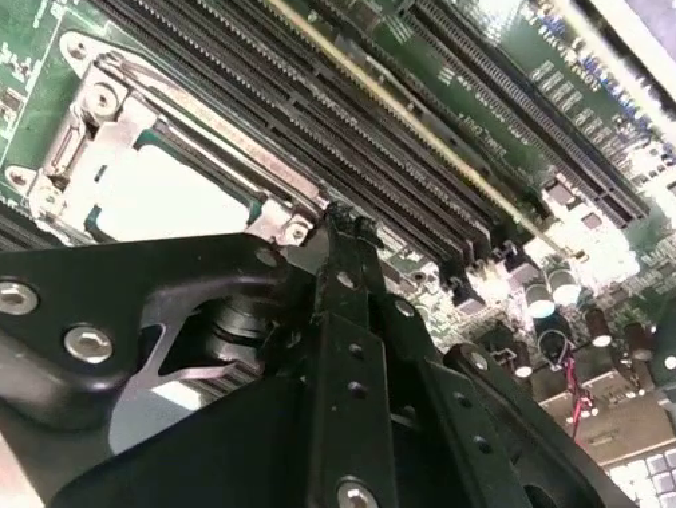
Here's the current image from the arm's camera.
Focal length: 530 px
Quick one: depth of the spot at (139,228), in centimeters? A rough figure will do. About 17 centimeters.
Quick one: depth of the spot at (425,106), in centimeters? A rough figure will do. About 15 centimeters.
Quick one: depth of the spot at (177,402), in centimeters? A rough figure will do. About 23 centimeters.
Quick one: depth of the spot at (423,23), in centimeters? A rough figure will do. About 12 centimeters.
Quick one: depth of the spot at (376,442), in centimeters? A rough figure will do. About 7 centimeters.
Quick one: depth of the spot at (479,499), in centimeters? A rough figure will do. About 7 centimeters.
